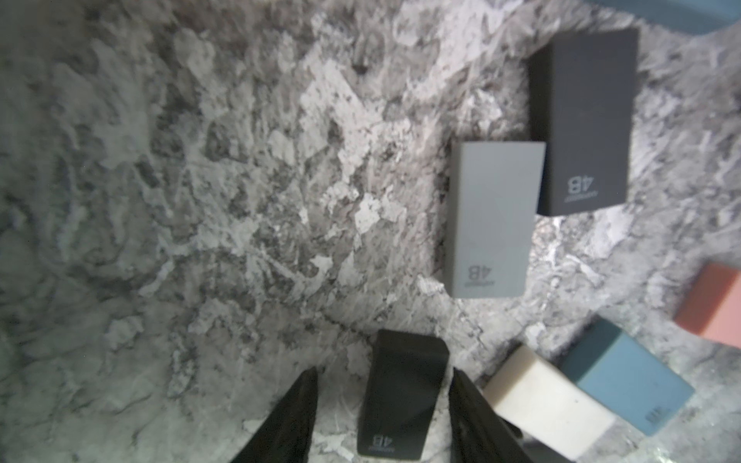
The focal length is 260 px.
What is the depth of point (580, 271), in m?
0.092
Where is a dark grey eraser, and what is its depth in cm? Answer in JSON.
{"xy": [582, 68], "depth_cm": 6.7}
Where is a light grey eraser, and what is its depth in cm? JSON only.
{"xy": [495, 169], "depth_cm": 7.2}
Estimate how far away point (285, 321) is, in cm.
9.0
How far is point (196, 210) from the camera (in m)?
0.079
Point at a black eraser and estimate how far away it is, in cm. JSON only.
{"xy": [410, 357], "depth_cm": 8.5}
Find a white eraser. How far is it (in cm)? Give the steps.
Pixel: (531, 394)
Edge pixels: (499, 369), (592, 443)
Size in pixels = √((592 - 499)² + (443 - 369)²) = 119 px
Real size ≈ 4.6 cm
Depth = focal length × real size / size in pixels = 260 × 4.6 / 119 = 10.1 cm
